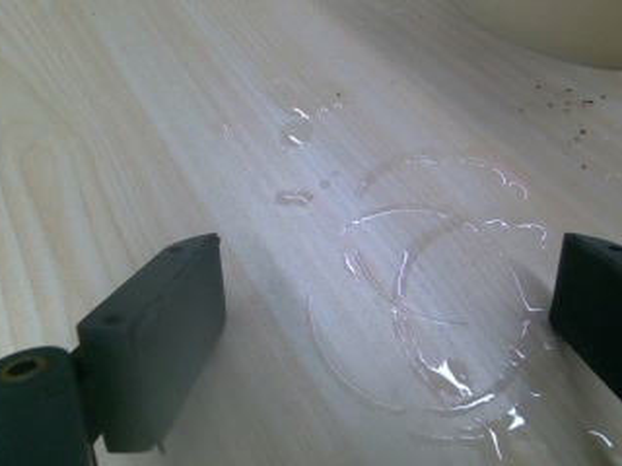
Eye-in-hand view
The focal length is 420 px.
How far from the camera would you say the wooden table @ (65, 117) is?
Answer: 0.143 m.
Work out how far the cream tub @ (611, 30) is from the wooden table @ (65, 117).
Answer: 0.177 m.
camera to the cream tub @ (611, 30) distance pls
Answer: 0.124 m.
